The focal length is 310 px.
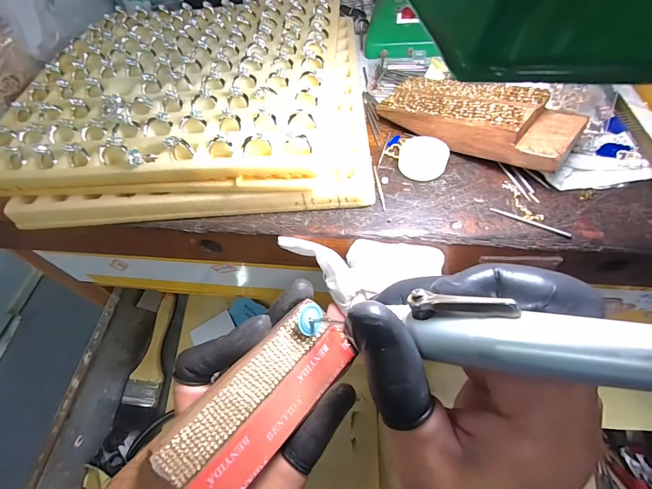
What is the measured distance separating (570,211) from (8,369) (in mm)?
1643

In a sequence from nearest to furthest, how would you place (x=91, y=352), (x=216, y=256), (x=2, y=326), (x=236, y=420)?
(x=236, y=420) < (x=216, y=256) < (x=91, y=352) < (x=2, y=326)

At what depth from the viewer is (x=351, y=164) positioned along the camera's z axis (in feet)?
0.727

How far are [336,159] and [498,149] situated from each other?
0.341 ft

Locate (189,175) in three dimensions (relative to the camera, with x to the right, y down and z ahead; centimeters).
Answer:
(-8.7, -4.4, 20.0)

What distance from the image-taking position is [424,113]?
21.9cm

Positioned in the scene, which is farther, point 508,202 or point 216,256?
point 216,256

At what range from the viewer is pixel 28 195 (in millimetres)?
224

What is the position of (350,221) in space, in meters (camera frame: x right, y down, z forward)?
(0.016, -0.015, 0.204)

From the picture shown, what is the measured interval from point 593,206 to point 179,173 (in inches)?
10.08

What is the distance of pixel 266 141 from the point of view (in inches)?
7.90

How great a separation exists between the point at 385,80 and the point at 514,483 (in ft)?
0.946

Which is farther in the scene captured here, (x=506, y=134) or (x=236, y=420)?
(x=506, y=134)

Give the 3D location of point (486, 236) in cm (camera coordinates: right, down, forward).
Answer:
(9.6, -0.5, 18.8)

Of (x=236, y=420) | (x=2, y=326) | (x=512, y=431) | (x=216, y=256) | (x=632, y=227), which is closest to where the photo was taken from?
(x=512, y=431)

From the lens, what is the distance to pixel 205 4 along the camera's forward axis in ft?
1.088

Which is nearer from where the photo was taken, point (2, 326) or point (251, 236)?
point (251, 236)

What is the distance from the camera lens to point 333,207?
20.9 cm

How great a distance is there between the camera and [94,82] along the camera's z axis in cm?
25.0

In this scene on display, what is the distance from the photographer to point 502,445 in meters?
0.104

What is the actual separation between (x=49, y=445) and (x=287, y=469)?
323 mm

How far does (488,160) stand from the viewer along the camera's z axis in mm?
219

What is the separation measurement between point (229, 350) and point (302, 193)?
10.3 cm
